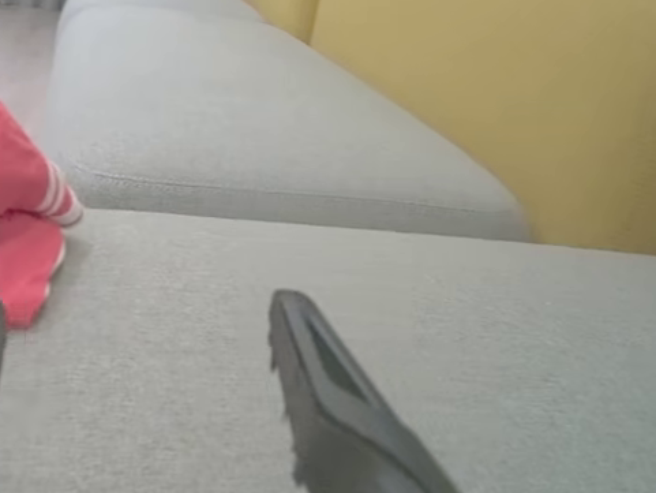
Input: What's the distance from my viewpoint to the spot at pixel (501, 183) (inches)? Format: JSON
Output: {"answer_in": 35.4}
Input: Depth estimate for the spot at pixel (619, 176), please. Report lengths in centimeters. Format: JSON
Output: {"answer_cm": 80.9}
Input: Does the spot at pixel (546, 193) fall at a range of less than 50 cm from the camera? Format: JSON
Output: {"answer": false}
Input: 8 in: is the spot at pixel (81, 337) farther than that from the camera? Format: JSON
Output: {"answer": true}
